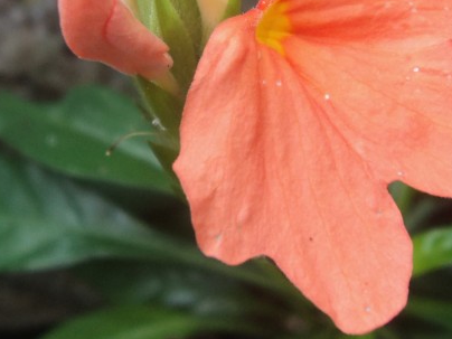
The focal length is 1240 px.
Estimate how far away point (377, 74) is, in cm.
13.0
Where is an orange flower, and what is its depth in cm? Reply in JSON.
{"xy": [364, 92], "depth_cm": 13.0}
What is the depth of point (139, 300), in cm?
21.5
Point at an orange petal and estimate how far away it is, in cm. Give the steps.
Position in the image: (286, 184)
Endpoints: (200, 60), (386, 320)
Apparent size = √((386 − 200)² + (320 − 60)²) = 320 px
Real size ≈ 3.2 cm
Distance = focal length × real size / apparent size = 1240 × 3.2 / 320 = 12.4 cm
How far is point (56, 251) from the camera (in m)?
0.21
